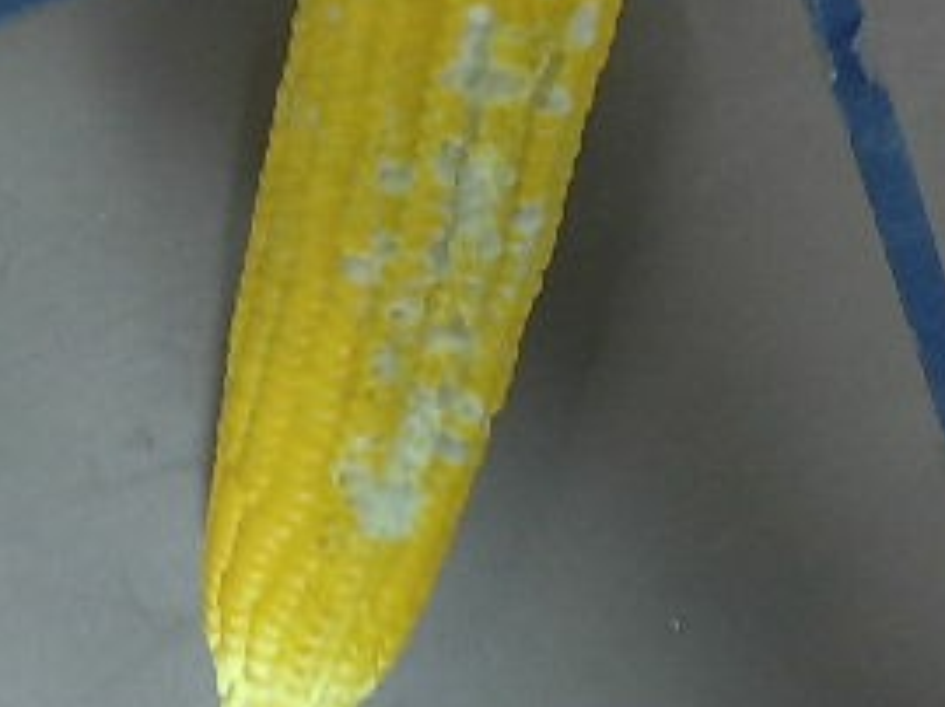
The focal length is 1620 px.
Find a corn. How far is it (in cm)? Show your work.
Location: (404, 320)
Opposite edges: (239, 270), (526, 331)
Span in pixels = √((526 - 239)² + (331 - 270)²) = 293 px
Physical span ≈ 5.0 cm
Distance = focal length · physical span / span in pixels = 1620 · 5.0 / 293 = 27.6 cm
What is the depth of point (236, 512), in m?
0.28
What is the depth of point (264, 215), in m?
0.27
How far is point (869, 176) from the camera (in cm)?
31.2
